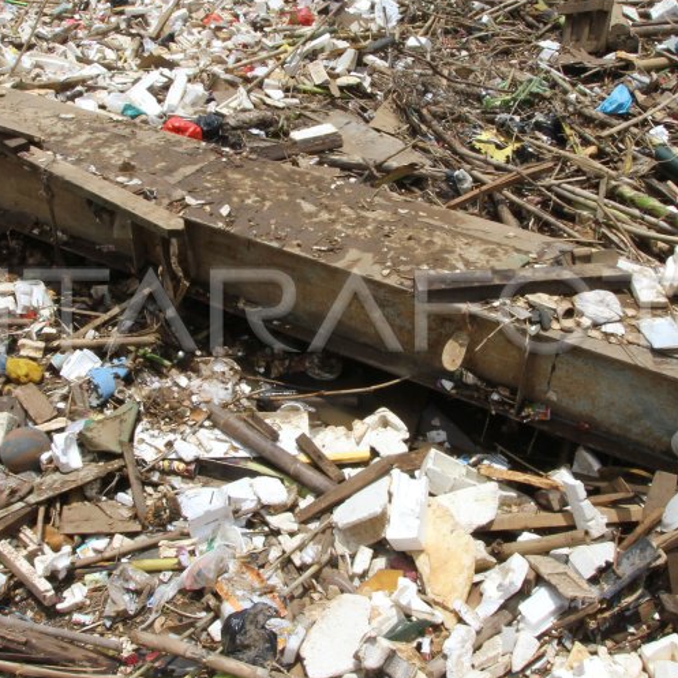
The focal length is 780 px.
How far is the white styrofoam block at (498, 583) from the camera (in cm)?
336.7
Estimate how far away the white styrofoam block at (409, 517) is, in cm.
355.3
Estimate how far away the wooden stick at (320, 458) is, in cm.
409.8
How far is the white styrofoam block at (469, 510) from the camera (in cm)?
370.5
